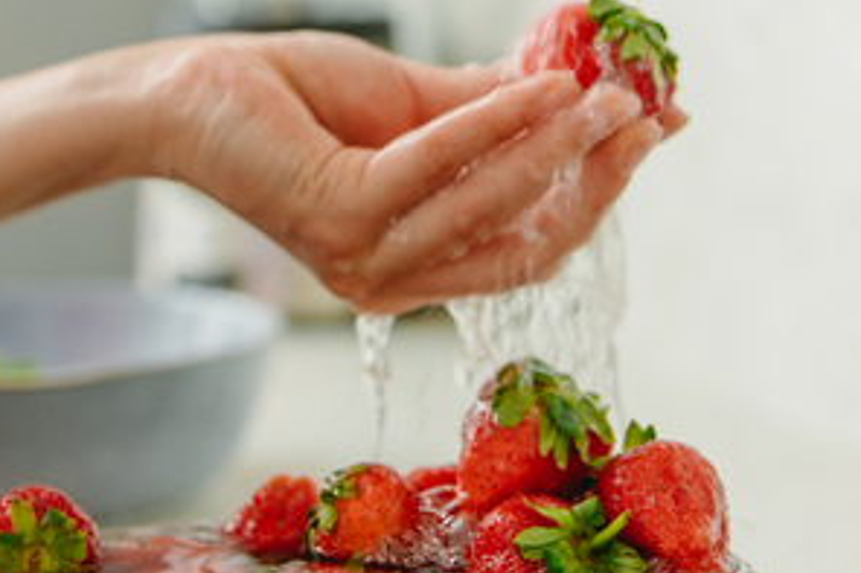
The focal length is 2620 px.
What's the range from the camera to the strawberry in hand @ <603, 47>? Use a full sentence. The strawberry in hand @ <603, 47> has a depth from the camera of 27.3 inches.
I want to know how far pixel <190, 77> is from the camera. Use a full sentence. The image puts pixel <190, 77> at a depth of 30.9 inches.
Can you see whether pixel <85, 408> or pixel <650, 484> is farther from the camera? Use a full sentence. Of pixel <85, 408> and pixel <650, 484>, the one farther from the camera is pixel <85, 408>.
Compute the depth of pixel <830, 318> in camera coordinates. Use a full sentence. Seen from the camera, pixel <830, 318> lies at a depth of 39.6 inches.
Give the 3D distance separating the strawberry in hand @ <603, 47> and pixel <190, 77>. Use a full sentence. The distance of the strawberry in hand @ <603, 47> from pixel <190, 77> is about 5.9 inches.
